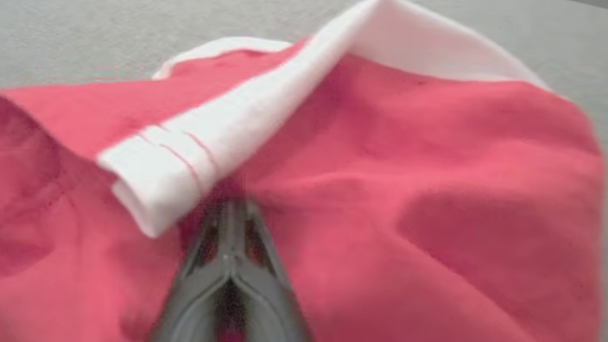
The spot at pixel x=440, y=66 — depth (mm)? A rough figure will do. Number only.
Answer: 145
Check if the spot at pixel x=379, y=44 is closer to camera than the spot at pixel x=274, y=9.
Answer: Yes
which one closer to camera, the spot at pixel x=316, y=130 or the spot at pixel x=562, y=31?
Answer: spot at pixel x=316, y=130
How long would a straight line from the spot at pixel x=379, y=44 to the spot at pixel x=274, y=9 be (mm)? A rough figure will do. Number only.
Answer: 170
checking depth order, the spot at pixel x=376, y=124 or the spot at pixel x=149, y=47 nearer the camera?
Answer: spot at pixel x=376, y=124
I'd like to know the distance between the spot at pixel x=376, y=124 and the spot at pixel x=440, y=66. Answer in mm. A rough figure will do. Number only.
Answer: 28
